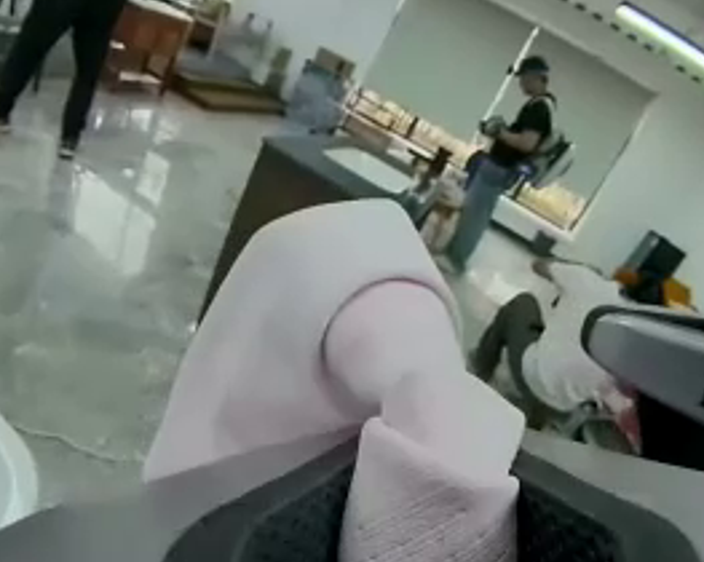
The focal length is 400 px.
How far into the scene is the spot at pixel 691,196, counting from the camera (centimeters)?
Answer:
410.1 cm
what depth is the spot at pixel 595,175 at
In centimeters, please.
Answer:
458.1 cm
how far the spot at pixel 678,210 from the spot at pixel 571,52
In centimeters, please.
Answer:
255.2 cm
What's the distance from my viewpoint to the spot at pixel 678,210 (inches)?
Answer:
166.9 in
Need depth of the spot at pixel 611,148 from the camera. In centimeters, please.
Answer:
439.3 cm
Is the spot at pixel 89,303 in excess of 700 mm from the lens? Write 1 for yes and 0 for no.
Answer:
1
